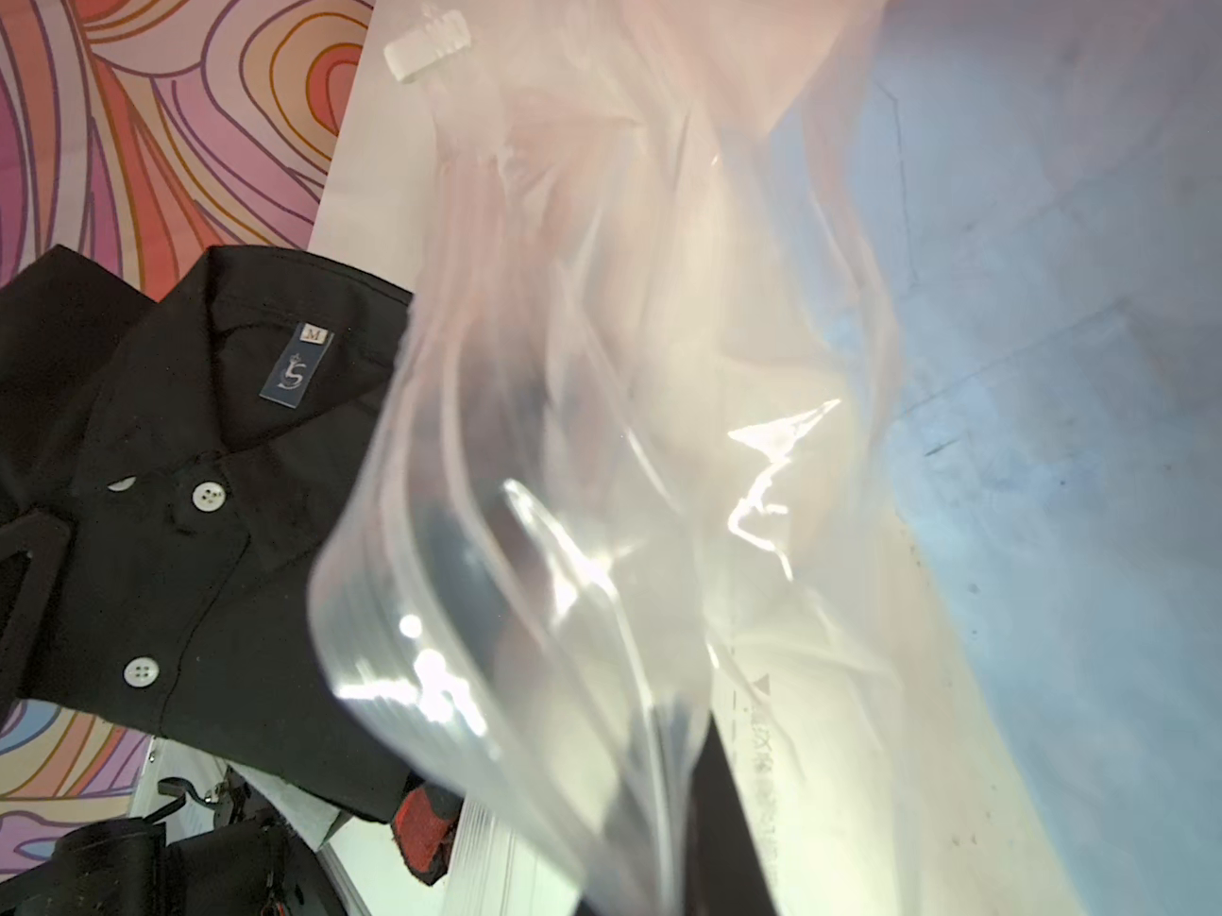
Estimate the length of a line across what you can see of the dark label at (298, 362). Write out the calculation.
Actual size ≈ 4.1 cm
Endpoints: (277, 403), (317, 326)
Apparent size = √((317 - 277)² + (403 - 326)²) = 87 px
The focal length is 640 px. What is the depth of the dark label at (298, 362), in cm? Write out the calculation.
Distance = focal length × actual size / apparent size = 640 × 4.1 / 87 = 30.2 cm
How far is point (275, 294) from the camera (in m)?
0.331
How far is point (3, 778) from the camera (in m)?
0.579
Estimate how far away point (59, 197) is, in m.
0.545
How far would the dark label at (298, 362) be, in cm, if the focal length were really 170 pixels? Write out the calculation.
Distance = focal length × actual size / apparent size = 170 × 4.1 / 87 = 8.0 cm
